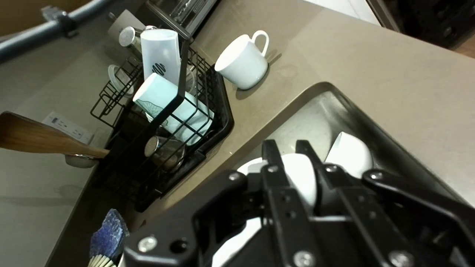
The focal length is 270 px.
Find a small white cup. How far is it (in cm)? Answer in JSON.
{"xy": [241, 65], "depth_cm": 49.7}
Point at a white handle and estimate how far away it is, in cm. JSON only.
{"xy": [259, 32], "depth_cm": 51.2}
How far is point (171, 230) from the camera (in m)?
0.089
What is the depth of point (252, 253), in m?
0.083
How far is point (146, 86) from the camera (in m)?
0.473
